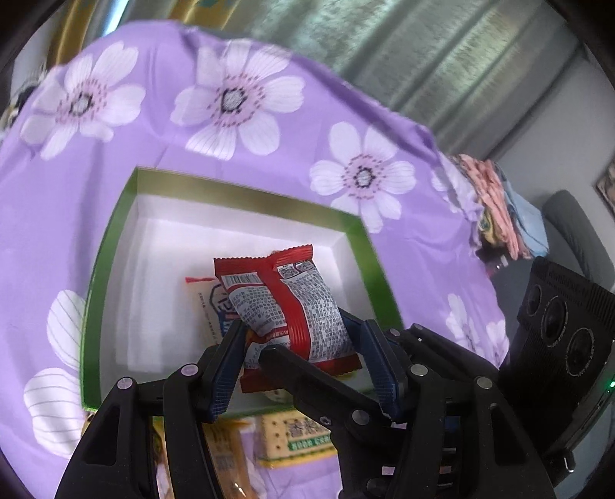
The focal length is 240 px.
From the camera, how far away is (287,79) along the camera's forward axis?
31.6 cm

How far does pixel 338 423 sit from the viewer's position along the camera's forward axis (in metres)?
0.070

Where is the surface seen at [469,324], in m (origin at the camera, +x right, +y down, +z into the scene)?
(0.414, 0.158, 0.479)

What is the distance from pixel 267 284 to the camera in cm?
12.2

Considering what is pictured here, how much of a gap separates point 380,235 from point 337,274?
0.522ft

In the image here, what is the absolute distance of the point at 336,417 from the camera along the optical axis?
0.070 meters

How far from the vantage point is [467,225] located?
1.835 feet

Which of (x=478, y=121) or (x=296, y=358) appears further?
(x=478, y=121)

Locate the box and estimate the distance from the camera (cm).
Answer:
(246, 196), 22.9 cm

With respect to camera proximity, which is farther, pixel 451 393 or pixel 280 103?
pixel 280 103

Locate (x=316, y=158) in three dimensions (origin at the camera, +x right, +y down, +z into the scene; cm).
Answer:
(2.0, -19.4, 41.1)

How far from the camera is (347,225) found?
0.306 m

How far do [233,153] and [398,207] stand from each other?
0.364m

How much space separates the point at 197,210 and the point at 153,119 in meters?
0.246

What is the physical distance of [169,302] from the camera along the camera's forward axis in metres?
0.187

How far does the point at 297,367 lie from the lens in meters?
0.084

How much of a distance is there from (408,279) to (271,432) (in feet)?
1.120

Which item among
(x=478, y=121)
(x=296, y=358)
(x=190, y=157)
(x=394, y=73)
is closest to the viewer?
(x=296, y=358)
